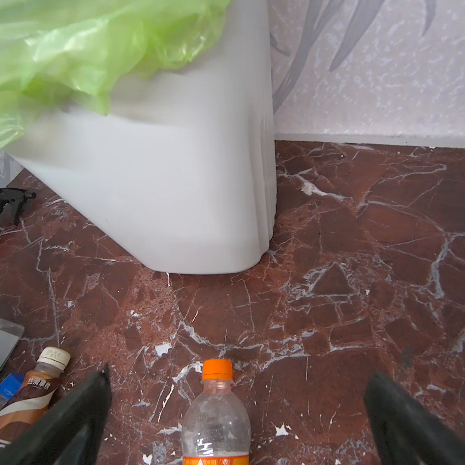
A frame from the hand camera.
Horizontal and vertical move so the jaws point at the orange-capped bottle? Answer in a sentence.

The move is 1.3 cm to the left and 14.6 cm down.

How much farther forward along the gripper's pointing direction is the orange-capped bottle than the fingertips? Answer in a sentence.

That'd be 6.9 cm.

